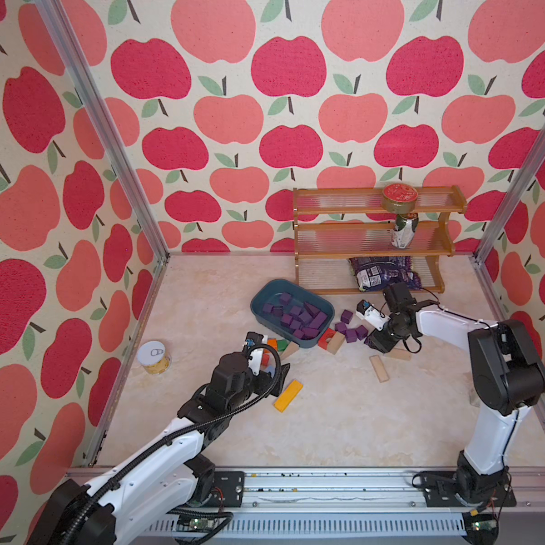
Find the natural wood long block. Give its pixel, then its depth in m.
(376, 362), 0.949 m
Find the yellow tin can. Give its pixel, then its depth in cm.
(152, 354), 91.0 cm
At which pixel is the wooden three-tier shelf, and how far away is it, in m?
(346, 240), 1.216 m
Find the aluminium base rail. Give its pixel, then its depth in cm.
(260, 504), 75.0 cm
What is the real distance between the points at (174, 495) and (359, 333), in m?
0.609
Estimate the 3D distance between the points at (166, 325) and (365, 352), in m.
0.624
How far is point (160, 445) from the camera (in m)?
0.530
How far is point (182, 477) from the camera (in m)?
0.613
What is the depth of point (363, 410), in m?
0.875
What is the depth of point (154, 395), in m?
0.902
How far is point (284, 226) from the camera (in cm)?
119.2
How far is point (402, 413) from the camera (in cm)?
87.0
